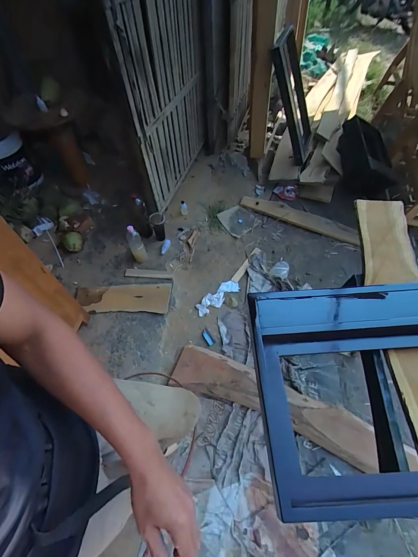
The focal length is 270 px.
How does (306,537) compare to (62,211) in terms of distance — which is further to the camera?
(62,211)

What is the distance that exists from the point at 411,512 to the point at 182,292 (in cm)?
123.1

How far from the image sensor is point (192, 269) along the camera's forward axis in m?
1.640

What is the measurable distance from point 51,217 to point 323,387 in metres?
1.806

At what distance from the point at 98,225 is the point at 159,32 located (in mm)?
1044

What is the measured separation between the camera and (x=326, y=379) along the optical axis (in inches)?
52.52

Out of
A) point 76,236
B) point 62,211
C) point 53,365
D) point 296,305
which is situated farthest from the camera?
point 62,211

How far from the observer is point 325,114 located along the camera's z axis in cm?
217.7

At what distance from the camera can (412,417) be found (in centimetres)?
58.3

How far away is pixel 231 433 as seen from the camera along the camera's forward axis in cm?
122.5

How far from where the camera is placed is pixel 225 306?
5.090 feet

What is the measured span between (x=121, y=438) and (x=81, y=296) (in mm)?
1233

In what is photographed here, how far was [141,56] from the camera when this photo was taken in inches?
47.81

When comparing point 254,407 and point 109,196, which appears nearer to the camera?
point 254,407

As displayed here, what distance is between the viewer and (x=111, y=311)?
4.725ft

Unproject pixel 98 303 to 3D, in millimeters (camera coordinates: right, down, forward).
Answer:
(-588, 132, 1462)

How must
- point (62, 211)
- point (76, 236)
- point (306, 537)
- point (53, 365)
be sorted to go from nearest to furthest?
1. point (53, 365)
2. point (306, 537)
3. point (76, 236)
4. point (62, 211)

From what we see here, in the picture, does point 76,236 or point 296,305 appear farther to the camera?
point 76,236

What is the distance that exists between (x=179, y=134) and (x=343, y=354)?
5.198 ft

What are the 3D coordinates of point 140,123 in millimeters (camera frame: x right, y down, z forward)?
(-316, -716, 1264)

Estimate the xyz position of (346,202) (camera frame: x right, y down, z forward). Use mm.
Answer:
(886, -492, 1768)

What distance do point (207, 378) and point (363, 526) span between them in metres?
0.807

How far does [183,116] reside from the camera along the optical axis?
1.689 meters
